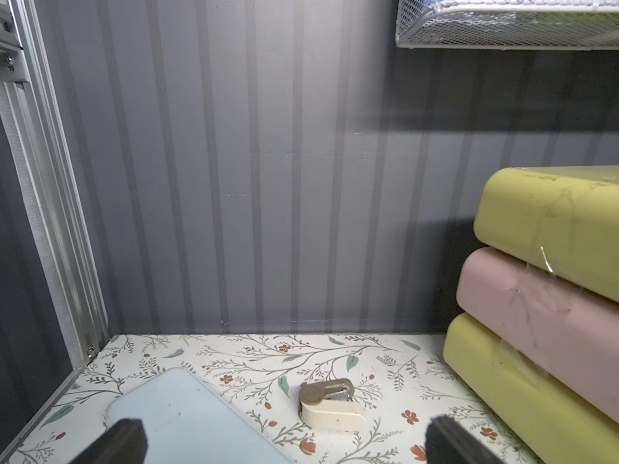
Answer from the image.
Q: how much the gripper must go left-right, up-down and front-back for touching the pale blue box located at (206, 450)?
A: Left 0.063 meters; down 0.159 meters; forward 0.096 meters.
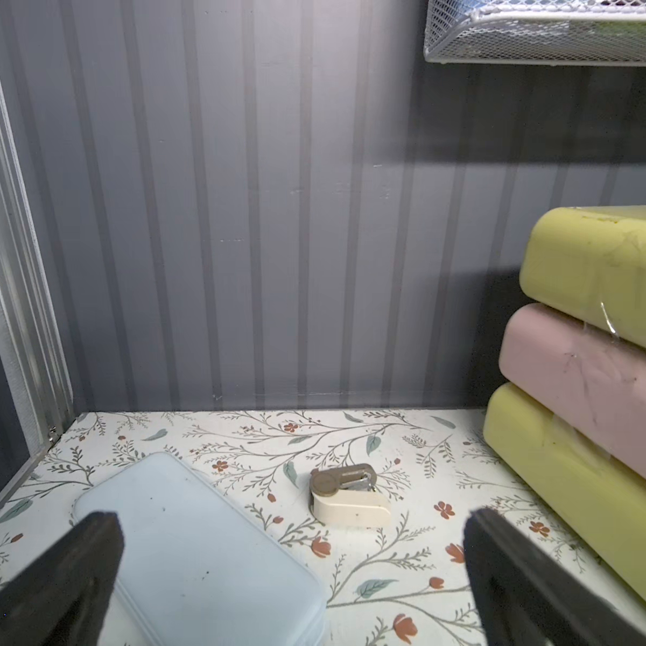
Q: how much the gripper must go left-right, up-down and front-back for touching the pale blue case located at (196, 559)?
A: Left 0.062 meters; down 0.159 meters; forward 0.090 meters.
